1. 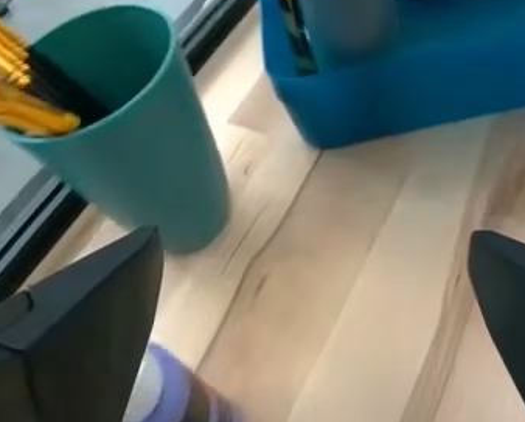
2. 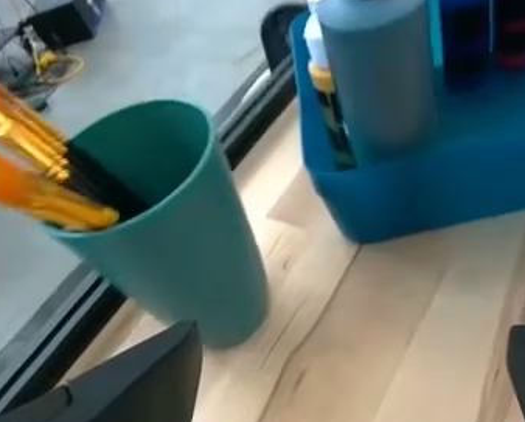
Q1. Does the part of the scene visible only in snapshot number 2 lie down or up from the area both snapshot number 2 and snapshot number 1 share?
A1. up

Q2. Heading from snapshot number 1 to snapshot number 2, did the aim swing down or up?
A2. up

